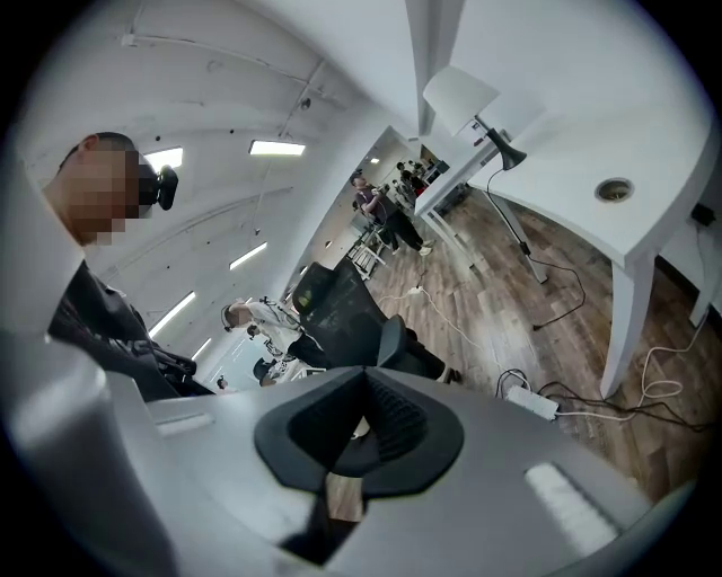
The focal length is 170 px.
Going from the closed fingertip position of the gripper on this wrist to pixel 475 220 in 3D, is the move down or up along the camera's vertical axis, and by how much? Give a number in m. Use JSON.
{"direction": "up", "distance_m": 0.898}

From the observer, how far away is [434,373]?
51.5 centimetres

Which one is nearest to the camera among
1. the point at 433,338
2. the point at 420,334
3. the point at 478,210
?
the point at 433,338

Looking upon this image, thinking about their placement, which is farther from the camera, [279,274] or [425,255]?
[279,274]

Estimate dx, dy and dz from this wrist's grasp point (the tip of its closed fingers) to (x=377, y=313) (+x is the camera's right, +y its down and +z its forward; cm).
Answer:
(6.4, 8.8, 69.2)

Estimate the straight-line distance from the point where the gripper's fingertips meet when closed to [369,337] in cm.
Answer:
74.1

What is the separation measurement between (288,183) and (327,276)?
13.412ft

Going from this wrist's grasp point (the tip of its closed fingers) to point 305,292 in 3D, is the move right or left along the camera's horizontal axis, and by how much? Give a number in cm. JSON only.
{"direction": "left", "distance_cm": 34.0}

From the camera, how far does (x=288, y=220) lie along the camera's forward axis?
440.4 cm

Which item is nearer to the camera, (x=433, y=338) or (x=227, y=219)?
(x=433, y=338)

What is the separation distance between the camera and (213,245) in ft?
9.493

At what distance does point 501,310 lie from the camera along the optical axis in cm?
91.6

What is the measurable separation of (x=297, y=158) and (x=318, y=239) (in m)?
2.236

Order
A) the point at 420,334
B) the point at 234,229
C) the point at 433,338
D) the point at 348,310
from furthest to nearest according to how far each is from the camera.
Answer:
1. the point at 234,229
2. the point at 420,334
3. the point at 433,338
4. the point at 348,310

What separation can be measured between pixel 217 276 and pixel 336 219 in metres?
3.605

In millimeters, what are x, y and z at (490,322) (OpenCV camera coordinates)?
(801, 248, 939)

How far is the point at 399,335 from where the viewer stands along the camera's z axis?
0.421 meters

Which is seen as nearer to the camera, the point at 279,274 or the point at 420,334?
the point at 420,334

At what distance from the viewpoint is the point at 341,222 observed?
4.492 m

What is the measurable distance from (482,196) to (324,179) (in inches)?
132.79

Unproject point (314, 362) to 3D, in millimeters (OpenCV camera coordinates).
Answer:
(-486, 743, 1499)

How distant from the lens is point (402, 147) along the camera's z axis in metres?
3.722

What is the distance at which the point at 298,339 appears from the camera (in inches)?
58.71

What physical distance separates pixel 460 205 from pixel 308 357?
11.009 ft

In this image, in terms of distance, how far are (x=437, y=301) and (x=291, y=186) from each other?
439.5 cm

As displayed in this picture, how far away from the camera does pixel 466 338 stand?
3.370 ft

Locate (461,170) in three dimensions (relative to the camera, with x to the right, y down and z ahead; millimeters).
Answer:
(737, -869, 1057)
